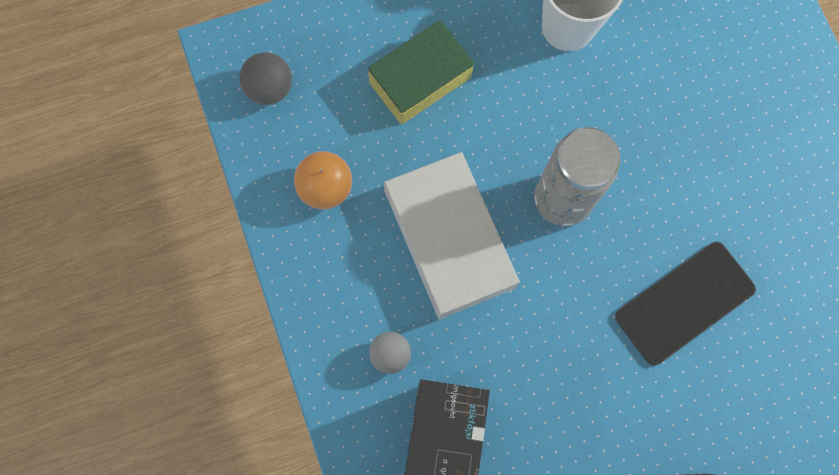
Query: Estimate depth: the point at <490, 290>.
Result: 103.6 cm.
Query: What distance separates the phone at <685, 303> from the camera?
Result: 106.7 cm.
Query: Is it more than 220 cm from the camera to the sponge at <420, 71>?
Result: No.
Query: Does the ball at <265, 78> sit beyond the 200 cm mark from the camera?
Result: No.
